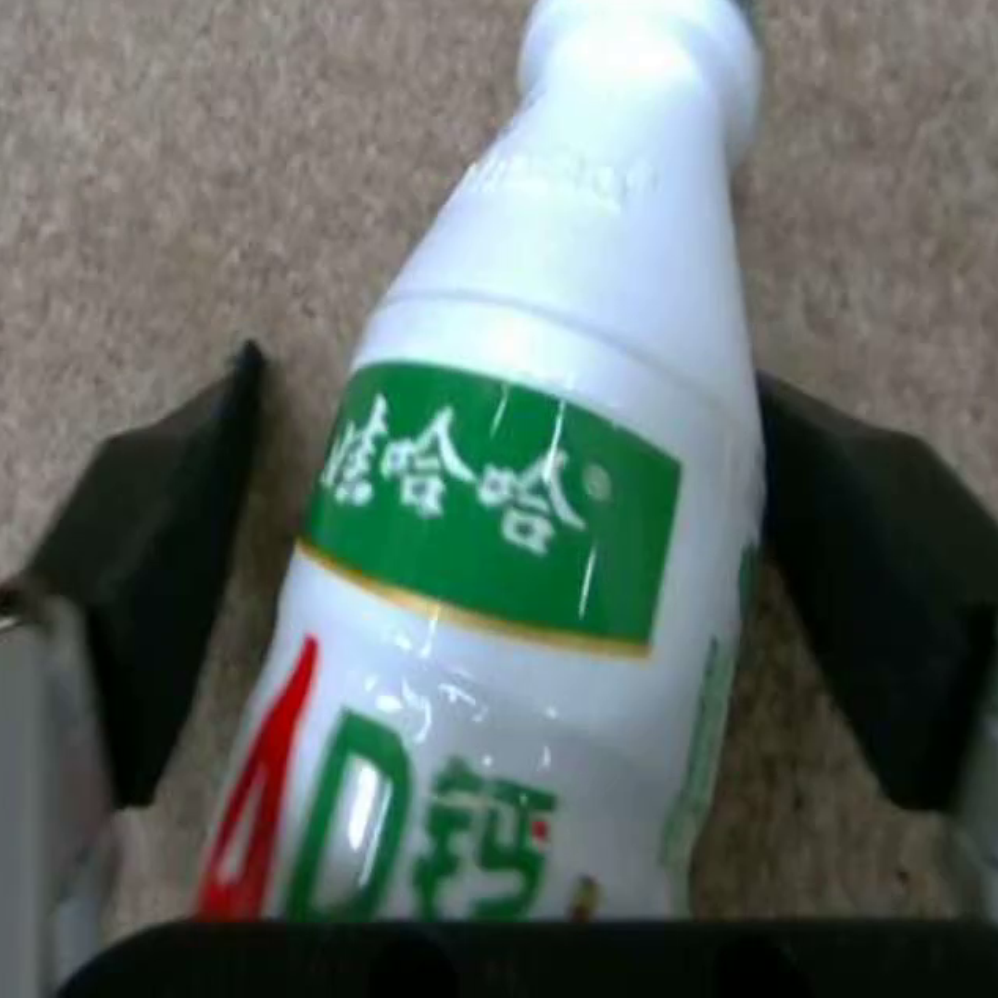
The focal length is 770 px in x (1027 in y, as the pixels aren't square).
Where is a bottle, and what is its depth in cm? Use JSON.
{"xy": [487, 717], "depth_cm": 8.2}
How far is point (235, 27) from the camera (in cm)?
14.6
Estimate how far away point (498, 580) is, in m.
0.09
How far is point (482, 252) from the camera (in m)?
0.10
